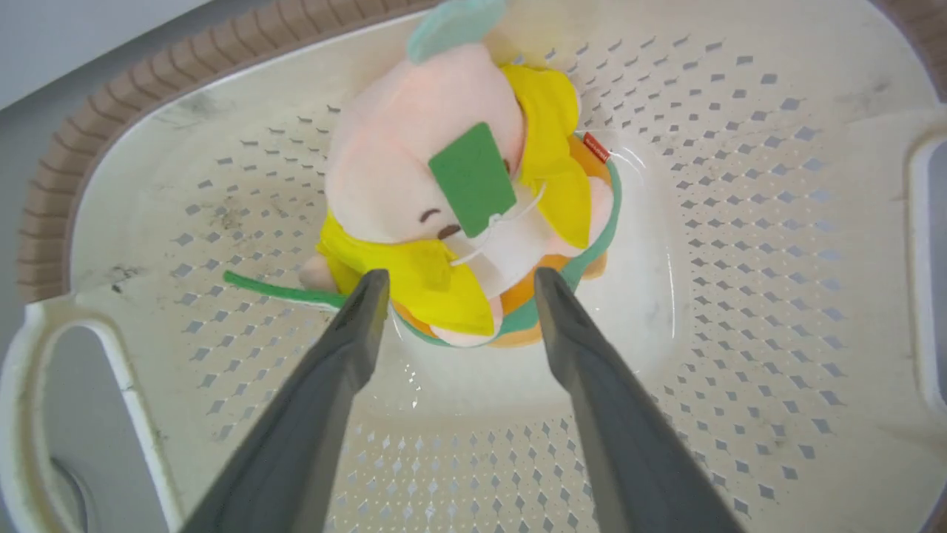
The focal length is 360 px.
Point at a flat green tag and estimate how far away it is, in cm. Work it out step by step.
Pixel: (471, 180)
Edge pixels: (455, 141), (495, 214)
Span in pixels = sqrt((495 - 455)^2 + (214 - 141)^2) = 83 px
Physical span ≈ 2.7 cm
Distance from the camera = focal length * physical span / span in pixels = 360 * 2.7 / 83 = 11.7 cm
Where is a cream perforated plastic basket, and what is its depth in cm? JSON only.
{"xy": [740, 221], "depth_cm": 18.8}
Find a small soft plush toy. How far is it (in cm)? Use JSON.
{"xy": [414, 185], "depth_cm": 10.9}
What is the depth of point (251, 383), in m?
0.18
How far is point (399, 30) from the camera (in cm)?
10.6
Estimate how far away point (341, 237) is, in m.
0.13
